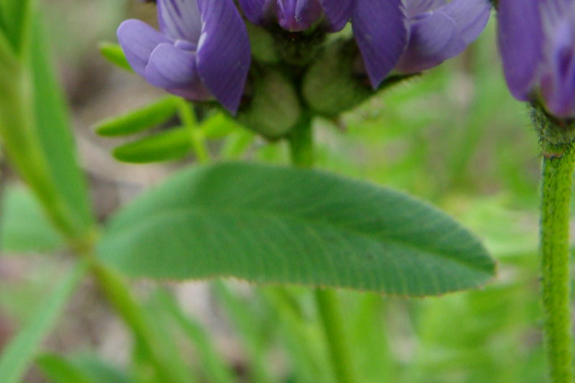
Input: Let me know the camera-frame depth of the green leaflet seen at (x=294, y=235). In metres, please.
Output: Its depth is about 0.059 m.
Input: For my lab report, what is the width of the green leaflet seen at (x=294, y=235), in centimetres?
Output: My estimate is 0.5 cm.
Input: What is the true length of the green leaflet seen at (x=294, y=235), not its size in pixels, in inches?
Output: I'd guess 0.7 in.
